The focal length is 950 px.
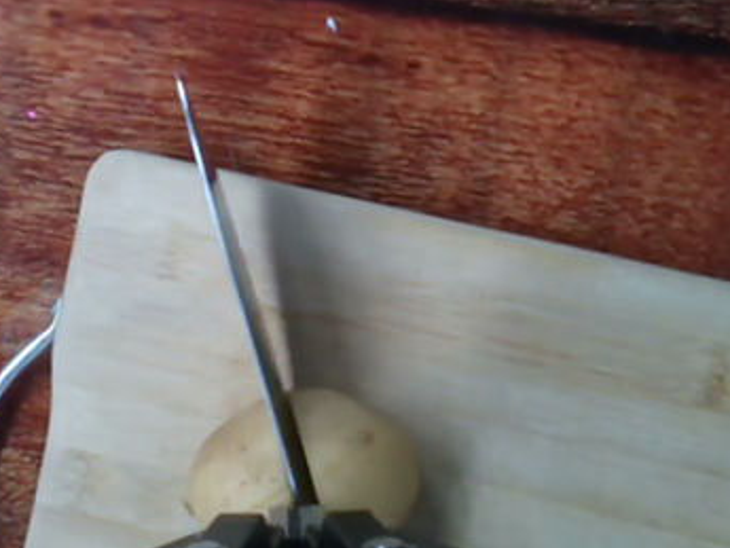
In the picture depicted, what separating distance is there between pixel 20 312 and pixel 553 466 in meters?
0.18

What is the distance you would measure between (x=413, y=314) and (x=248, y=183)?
66mm

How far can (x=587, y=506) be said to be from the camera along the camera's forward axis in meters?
0.30

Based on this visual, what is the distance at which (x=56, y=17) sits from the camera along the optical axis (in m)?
0.31

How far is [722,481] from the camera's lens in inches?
11.89

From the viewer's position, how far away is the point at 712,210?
31.3 cm

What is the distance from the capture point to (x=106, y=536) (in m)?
0.31

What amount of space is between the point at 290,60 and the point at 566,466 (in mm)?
156

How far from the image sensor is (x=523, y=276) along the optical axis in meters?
0.30

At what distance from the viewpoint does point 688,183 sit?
313mm

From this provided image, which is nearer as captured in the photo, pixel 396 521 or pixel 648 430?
pixel 396 521

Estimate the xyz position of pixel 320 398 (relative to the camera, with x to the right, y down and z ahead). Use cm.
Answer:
(-1.3, 3.7, 28.6)

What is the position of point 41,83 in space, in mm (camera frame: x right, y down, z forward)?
(-107, -63, 312)

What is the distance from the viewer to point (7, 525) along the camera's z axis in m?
0.32

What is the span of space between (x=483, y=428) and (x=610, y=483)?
4.2 centimetres

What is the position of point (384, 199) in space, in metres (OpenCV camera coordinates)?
(0.006, -0.024, 0.315)

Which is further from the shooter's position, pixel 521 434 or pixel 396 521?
pixel 521 434

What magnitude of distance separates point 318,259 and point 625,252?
100 millimetres

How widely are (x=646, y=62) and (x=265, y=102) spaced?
0.12 metres

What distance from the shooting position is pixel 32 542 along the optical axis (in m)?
0.31
